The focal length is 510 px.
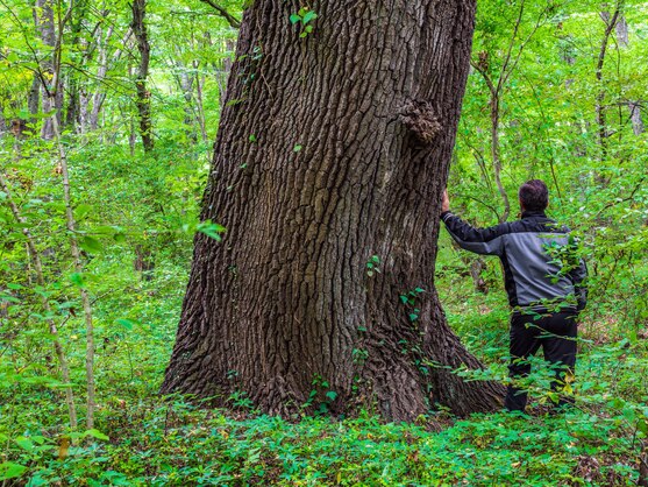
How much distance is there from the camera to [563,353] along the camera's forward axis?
4026mm

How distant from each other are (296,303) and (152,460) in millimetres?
1402

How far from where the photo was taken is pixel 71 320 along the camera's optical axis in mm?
3769

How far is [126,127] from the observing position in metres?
15.3

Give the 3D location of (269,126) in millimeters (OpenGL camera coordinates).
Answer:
(-405, 867, -3762)

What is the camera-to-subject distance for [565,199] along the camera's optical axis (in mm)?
6093

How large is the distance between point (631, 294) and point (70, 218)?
3898 mm

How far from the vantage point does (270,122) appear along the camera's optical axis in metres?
3.76

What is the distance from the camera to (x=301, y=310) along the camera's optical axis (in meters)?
3.68

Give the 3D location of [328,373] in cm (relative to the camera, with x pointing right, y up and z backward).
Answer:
(3, -94, -367)

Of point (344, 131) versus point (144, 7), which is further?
point (144, 7)

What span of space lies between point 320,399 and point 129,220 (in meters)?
4.66

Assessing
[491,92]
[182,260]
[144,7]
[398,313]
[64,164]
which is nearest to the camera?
[64,164]

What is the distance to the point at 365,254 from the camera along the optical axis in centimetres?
371

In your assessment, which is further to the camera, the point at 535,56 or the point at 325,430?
the point at 535,56

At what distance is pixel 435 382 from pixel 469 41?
2644 mm

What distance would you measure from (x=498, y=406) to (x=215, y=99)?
16828 millimetres

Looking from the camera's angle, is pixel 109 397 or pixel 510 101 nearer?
pixel 109 397

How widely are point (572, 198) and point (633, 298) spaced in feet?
7.73

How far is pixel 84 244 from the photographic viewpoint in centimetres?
202

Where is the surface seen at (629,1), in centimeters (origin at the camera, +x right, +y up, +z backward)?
(478, 377, -785)

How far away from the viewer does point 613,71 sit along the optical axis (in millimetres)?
9102

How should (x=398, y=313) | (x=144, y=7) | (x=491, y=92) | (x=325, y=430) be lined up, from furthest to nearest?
1. (x=144, y=7)
2. (x=491, y=92)
3. (x=398, y=313)
4. (x=325, y=430)
